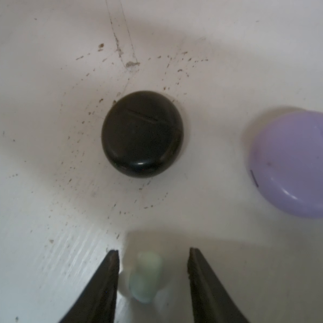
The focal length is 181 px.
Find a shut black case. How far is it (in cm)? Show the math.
Pixel: (142, 134)
Endpoints: (142, 90), (142, 177)
Size in the image = 177 - 90 = 87 px
Real size: about 4.8 cm
Distance from the camera = focal length * real size / size in the image = 181 * 4.8 / 87 = 10.0 cm
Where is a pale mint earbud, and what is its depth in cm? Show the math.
Pixel: (145, 276)
Endpoints: (129, 275), (162, 278)
Size in the image = sqrt((162 - 129)^2 + (278 - 275)^2) = 33 px
Real size: about 1.8 cm
Distance from the camera = focal length * real size / size in the image = 181 * 1.8 / 33 = 9.9 cm
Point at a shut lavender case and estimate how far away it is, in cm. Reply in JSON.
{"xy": [311, 163], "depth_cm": 8.1}
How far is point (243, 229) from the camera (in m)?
0.098
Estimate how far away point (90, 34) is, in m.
0.149
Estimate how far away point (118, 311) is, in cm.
9.9
